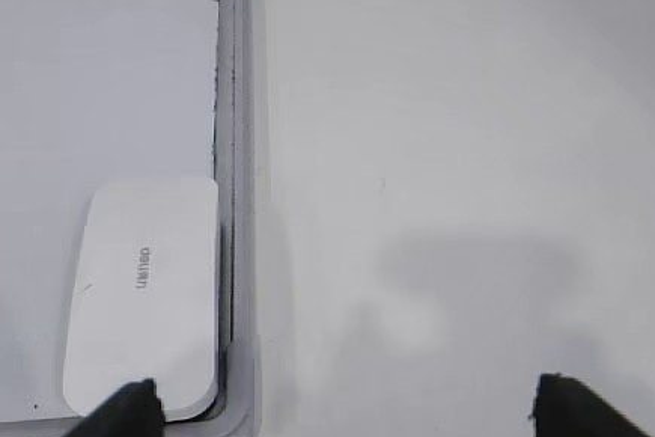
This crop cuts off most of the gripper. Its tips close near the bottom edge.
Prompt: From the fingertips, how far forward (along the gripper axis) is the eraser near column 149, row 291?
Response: 7.5 in or so.

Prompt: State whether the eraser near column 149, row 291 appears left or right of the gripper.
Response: Left for the eraser near column 149, row 291.

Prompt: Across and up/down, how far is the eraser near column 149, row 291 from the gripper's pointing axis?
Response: Shift 3.2 in to the left and 2.6 in down.

